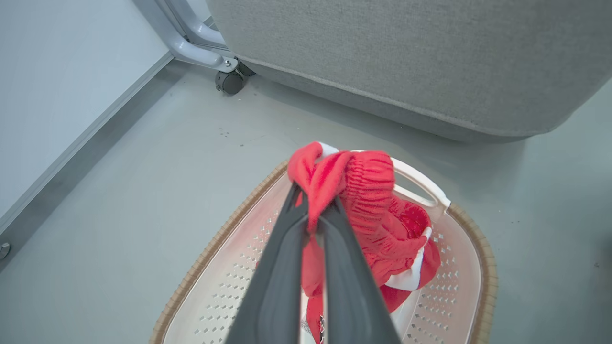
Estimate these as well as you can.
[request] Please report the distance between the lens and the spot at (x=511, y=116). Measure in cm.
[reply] Around 26.2 centimeters.
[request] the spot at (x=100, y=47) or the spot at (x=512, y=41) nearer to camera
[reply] The spot at (x=512, y=41).
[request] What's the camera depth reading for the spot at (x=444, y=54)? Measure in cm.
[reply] Around 24.2 centimeters.
